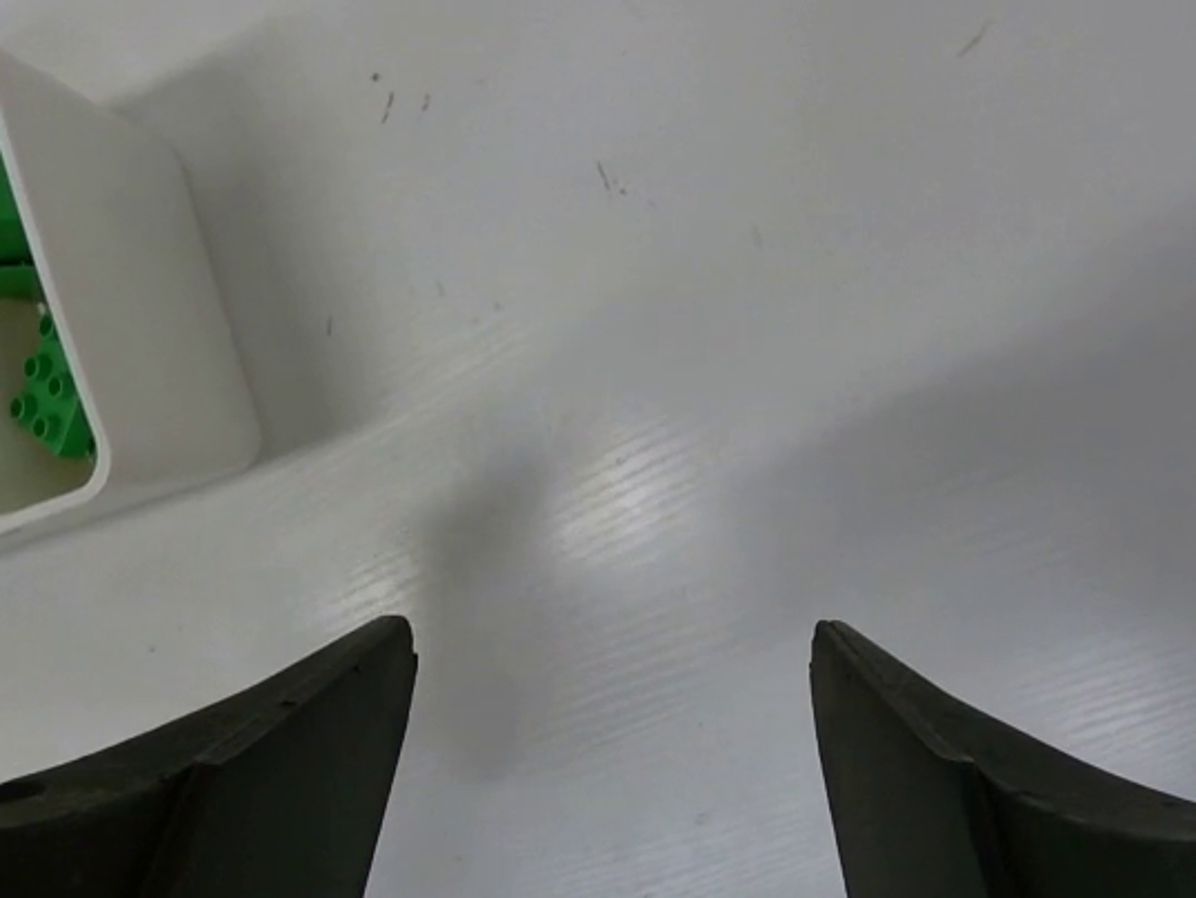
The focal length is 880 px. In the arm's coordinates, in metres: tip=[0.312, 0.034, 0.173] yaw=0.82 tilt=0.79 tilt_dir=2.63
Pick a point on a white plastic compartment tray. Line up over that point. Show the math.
White plastic compartment tray: pixel (145, 290)
Spot straight below the gripper: (738, 535)
Offset right in the image ≈ -0.187 m
Offset up in the image ≈ 0.082 m
Image right, in the arm's axes = (cos(yaw), sin(yaw)) = (cos(0.82), sin(0.82)) = (0.682, 0.731)
Image up, in the arm's axes = (-sin(yaw), cos(yaw)) = (-0.731, 0.682)
Move = offset right × image right + offset up × image up = -0.187 × (0.682, 0.731) + 0.082 × (-0.731, 0.682) = (-0.187, -0.081) m
Goal = tip + move = (0.312, 0.034) + (-0.187, -0.081) = (0.125, -0.047) m
Length of the move = √((-0.187)² + (-0.081)²) = 0.204 m
Already lined up (within 0.02 m)? 0.204 ≥ 0.02, so no
